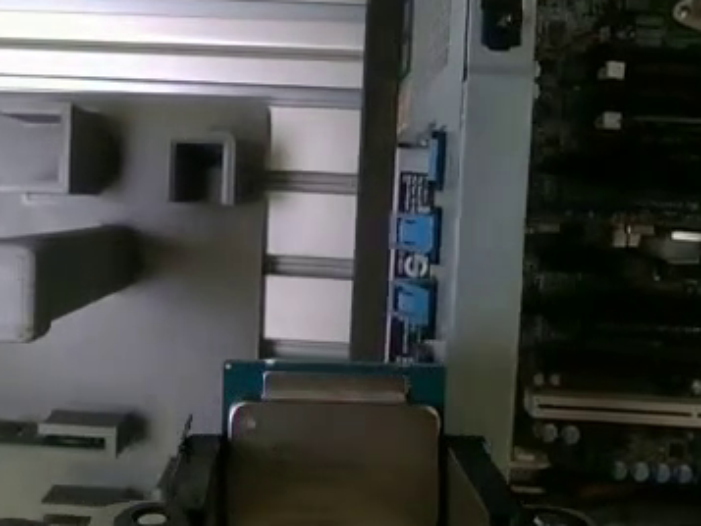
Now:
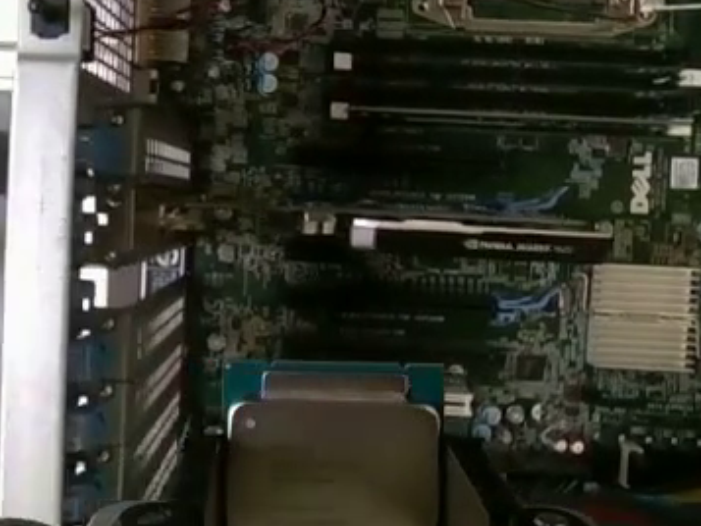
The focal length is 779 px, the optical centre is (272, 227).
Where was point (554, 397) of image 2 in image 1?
out of view
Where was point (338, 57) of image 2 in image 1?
[611, 66]
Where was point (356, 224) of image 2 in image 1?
[675, 236]
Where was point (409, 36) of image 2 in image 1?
[667, 44]
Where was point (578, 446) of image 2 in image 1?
out of view
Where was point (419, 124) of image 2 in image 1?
[679, 133]
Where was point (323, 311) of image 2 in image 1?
[578, 322]
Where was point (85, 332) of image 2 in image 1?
hidden
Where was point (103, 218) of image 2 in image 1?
hidden
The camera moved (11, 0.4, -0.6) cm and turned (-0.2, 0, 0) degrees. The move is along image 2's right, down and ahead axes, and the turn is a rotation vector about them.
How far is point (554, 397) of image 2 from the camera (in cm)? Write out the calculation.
Same point in image 1: out of view, so can't triangulate
Estimated depth ≈ 33.8 cm
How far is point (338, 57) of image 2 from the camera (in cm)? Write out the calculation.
Same point in image 1: (611, 66)
Lens distortion: small
Corrected for the turn = (611, 66) rotated by (0.2, 0, 0) degrees = (611, 63)
Parallax in x = 611 − 338 = 273 px
Pixels from centre = 611 − 272 = 339 px
Depth = (focal length × move right − pixels from centre × move ahead) / parallax = (779 × 11 − 339 × (-0.6)) / 273 = (8569 − (-203.4)) / 273 = 8772.4 / 273 = 32.1 cm
